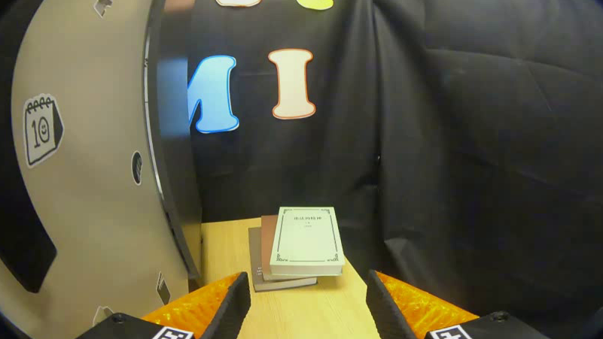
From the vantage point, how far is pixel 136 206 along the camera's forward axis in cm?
24.1

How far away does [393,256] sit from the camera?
81.2 centimetres

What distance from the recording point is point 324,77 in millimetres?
858

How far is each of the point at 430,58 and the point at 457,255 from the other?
76.5cm

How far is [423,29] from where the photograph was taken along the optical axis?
59.9 cm

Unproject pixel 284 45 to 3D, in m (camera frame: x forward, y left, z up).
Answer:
(0.777, 0.063, 0.519)

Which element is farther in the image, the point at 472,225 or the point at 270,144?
the point at 270,144

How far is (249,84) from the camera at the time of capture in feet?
2.543

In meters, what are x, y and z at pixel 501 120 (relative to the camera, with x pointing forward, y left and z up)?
(0.474, -0.543, 0.158)

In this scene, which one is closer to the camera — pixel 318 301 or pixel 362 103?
pixel 318 301

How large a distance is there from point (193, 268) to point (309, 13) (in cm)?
102.2

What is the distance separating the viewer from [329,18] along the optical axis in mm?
791

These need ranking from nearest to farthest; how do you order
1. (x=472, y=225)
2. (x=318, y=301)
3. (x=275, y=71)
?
(x=318, y=301)
(x=472, y=225)
(x=275, y=71)

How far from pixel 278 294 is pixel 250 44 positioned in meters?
0.884

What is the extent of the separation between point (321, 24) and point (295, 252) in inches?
36.05

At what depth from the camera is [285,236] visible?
0.574m

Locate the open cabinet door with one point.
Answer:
(88, 171)

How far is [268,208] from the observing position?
0.924m
